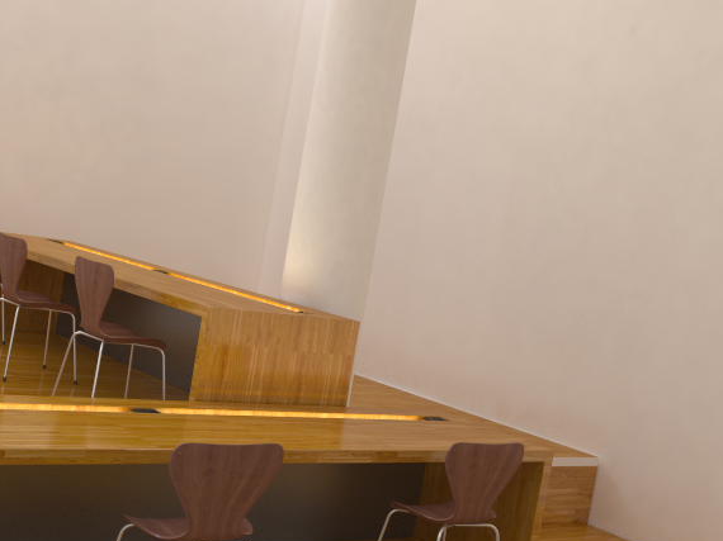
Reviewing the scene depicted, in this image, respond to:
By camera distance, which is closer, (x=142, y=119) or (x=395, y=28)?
(x=395, y=28)

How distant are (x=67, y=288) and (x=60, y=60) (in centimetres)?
160

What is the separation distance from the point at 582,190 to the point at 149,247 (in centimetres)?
345

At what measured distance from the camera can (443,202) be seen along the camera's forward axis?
7.31 metres

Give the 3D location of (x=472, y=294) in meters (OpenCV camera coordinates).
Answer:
(0.69, 0.15, 7.00)

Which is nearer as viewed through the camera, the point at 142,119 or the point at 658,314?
the point at 658,314

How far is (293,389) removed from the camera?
15.8ft

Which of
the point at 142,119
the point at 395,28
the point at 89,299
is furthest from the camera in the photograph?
the point at 142,119

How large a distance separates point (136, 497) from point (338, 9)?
2481 millimetres

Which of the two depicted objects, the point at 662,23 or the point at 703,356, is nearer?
the point at 703,356

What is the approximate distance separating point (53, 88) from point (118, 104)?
1.56ft

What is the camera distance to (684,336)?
5.71 meters

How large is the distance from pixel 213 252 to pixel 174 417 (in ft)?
15.2

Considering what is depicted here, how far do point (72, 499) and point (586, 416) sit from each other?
303cm

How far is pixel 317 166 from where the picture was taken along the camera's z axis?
5.41 metres

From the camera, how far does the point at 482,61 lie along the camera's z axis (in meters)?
7.15

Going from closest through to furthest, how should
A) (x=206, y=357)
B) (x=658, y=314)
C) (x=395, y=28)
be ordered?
1. (x=206, y=357)
2. (x=395, y=28)
3. (x=658, y=314)

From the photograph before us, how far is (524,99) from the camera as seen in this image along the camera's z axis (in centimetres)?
682

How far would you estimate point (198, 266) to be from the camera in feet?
28.2

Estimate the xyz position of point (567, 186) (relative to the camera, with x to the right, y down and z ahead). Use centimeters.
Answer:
(119, -48, 646)

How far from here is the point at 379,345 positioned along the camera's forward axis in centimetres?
767

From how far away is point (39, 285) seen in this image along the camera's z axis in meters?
7.36

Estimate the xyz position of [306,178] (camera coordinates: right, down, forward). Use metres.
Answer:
(-0.26, -0.45, 5.46)
